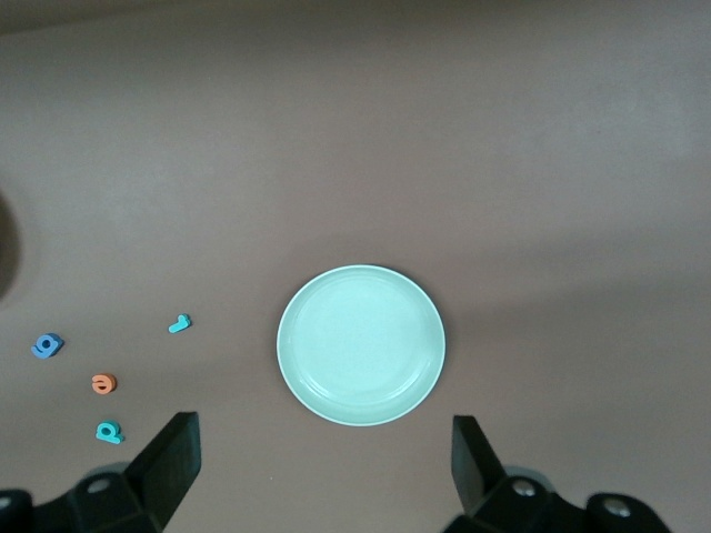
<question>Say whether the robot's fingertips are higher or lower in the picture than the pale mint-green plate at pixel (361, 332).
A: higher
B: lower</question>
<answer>B</answer>
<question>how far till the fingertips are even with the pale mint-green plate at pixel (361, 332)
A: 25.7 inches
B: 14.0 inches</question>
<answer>B</answer>
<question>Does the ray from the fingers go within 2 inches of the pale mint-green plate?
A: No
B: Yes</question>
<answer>A</answer>
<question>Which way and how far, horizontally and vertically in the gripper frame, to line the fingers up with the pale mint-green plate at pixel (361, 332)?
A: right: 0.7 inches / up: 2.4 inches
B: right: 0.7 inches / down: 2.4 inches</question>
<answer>B</answer>
